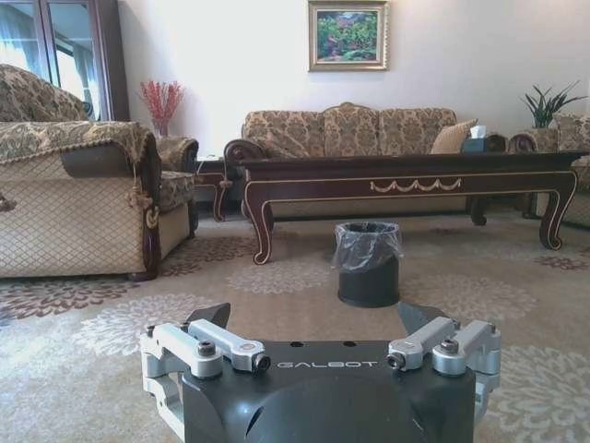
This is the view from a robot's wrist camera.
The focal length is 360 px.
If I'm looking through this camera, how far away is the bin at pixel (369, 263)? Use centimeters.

122.2 centimeters

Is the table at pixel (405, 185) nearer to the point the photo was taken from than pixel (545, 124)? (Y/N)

Y

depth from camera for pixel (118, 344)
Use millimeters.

1033 millimeters

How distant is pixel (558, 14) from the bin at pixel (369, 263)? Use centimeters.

409.6 centimeters

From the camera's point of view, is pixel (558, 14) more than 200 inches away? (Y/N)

N

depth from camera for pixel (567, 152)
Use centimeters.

172.6 centimeters

